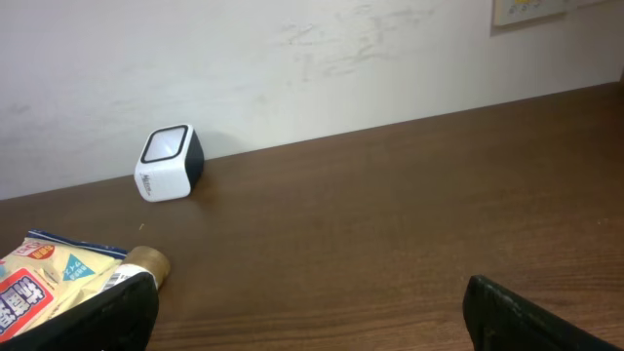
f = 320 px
how far left-right is the red label near column 26, row 296 relative to the hand
Round it. -> left 25 cm
How far ahead, along the approach direction, is the red label near column 26, row 296 from the gripper fingers? Round it. -> 14 cm
